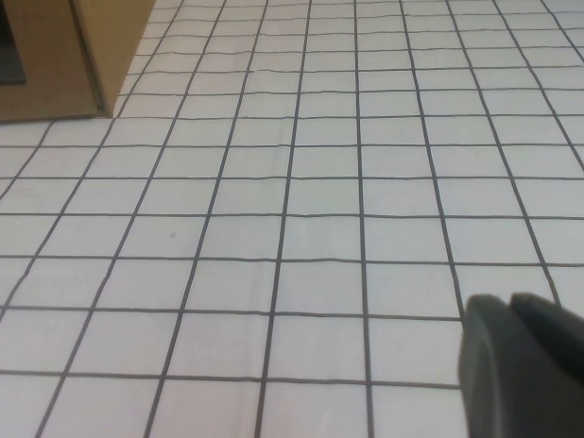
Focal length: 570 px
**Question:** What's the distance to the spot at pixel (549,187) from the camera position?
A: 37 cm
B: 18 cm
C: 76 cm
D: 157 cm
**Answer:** A

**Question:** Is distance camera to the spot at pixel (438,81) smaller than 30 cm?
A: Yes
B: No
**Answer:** B

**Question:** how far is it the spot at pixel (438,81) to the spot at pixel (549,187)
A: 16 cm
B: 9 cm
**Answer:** A

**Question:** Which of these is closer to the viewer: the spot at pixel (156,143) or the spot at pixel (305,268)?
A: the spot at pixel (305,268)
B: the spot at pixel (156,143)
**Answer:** A

